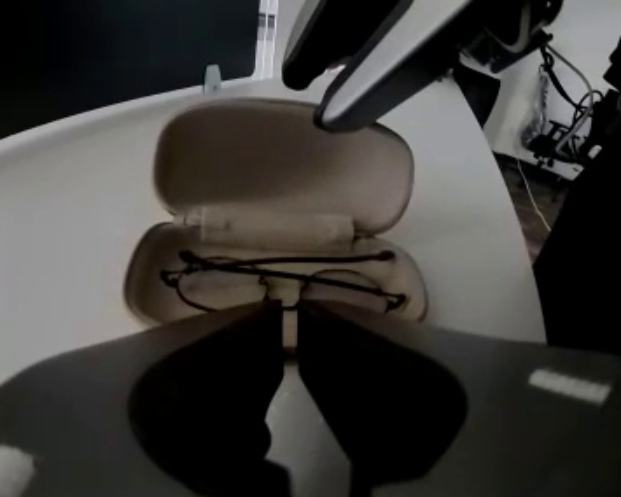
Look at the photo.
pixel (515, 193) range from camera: 203.3 cm
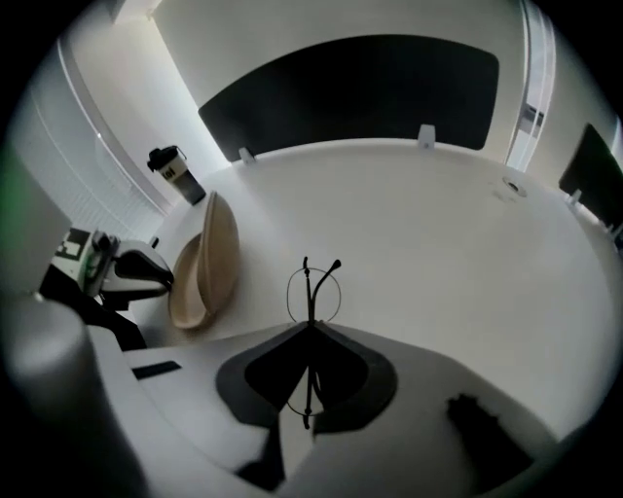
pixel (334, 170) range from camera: 26.8 cm
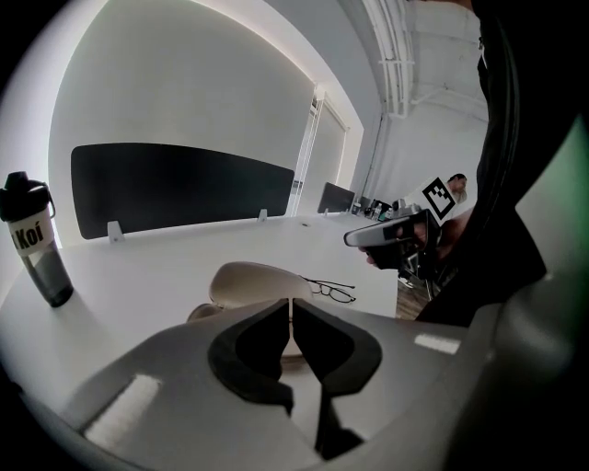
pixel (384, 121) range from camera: 194.7 cm
